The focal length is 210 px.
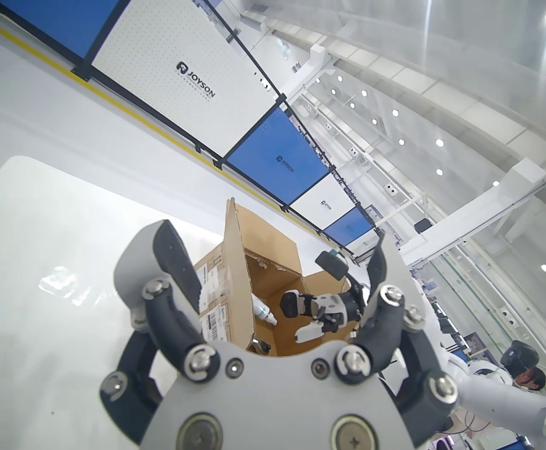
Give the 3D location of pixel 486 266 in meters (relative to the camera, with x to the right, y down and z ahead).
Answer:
(5.619, 1.103, 5.101)

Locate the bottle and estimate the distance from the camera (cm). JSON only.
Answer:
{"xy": [262, 311], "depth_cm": 57.1}

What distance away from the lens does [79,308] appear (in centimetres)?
30.3

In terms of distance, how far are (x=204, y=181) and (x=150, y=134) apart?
64.8 centimetres

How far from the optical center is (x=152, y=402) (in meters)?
0.065

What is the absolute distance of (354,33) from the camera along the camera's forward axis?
517.4 centimetres

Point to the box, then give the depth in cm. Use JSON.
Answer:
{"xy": [273, 256], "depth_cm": 54.8}

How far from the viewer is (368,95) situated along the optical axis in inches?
231.81

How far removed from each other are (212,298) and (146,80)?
228.0 centimetres

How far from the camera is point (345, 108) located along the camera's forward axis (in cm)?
641.4

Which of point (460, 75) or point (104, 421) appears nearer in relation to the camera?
point (104, 421)

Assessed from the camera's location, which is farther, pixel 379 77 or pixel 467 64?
pixel 379 77

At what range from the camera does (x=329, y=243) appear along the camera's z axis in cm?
479.2

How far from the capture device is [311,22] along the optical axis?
5823 mm

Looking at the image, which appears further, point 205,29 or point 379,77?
point 379,77

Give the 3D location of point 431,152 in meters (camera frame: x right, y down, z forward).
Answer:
(4.198, -1.999, 5.419)

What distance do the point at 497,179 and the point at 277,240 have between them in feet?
21.194

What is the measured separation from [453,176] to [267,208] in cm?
557.5

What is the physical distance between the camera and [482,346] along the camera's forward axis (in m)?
4.788
